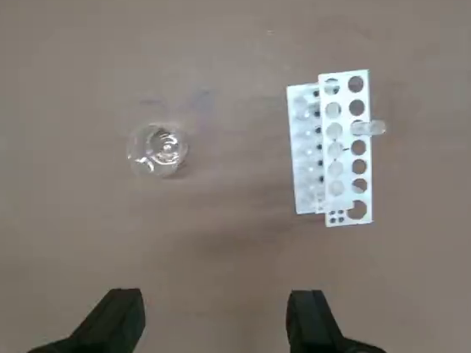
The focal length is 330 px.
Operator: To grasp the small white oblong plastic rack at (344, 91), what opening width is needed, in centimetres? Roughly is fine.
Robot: 7 cm, roughly.
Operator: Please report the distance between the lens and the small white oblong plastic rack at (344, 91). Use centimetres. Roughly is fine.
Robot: About 45 cm from the camera.
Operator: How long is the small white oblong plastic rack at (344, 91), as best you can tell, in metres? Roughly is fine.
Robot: About 0.22 m.
